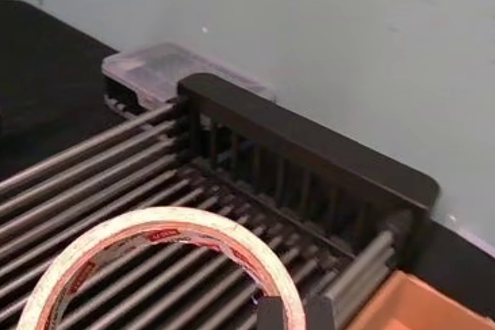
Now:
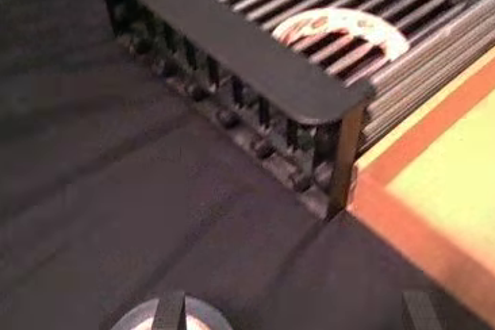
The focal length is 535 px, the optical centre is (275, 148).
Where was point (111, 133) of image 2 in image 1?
out of view
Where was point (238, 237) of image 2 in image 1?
out of view
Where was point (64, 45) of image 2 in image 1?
out of view
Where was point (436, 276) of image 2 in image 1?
out of view
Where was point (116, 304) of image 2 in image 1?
out of view
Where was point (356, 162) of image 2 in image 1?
out of view
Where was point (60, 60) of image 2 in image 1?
out of view
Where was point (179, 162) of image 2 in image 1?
out of view
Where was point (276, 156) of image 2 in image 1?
out of view
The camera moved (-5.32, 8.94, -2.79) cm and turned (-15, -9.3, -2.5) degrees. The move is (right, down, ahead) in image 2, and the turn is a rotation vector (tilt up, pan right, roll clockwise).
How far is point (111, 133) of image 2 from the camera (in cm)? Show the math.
In image 1: out of view, so can't triangulate
Depth by eye ≈ 33.2 cm
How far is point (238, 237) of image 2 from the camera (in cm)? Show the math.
In image 1: out of view, so can't triangulate
Depth by eye ≈ 28.2 cm
